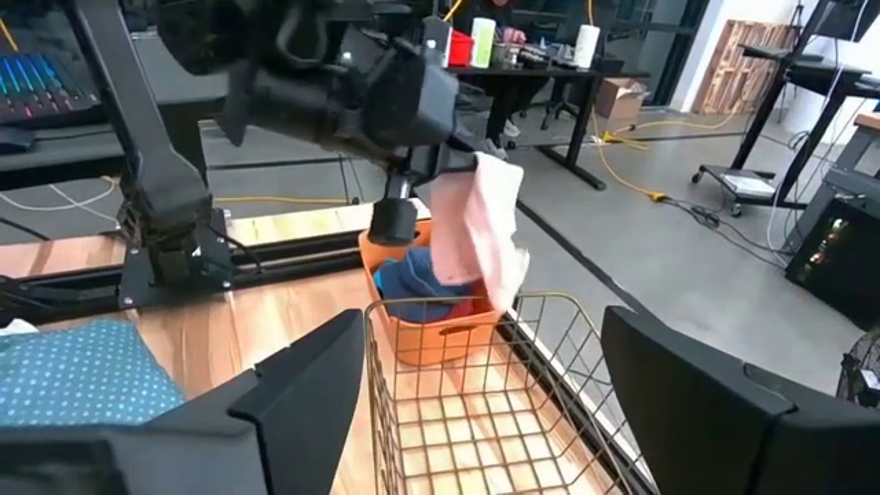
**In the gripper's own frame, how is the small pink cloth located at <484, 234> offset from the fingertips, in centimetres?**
2.0cm right, then 6.8cm down, then 27.3cm forward

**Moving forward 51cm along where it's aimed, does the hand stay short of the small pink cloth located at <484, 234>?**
no

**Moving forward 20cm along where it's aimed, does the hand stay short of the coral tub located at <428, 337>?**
yes

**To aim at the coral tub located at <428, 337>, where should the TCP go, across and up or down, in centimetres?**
3.4cm left, then 20.7cm down

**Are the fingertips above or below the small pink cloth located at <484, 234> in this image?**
below

